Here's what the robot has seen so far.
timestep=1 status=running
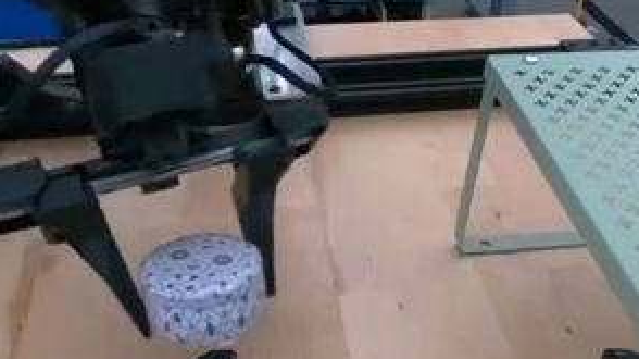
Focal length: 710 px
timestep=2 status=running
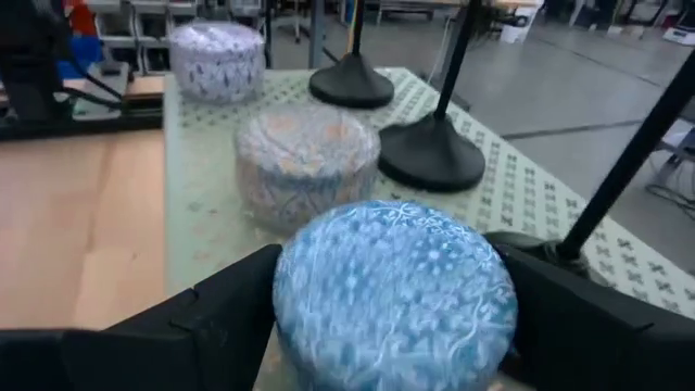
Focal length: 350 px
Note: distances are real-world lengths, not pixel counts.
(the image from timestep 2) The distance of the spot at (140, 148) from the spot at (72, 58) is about 13.0cm.
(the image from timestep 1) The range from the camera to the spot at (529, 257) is 46.3cm.
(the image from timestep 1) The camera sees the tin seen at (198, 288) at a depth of 33.1cm.
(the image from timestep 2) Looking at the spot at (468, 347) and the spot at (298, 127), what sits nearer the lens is the spot at (468, 347).
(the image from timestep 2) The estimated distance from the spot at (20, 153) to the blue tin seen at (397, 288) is 49.5cm.
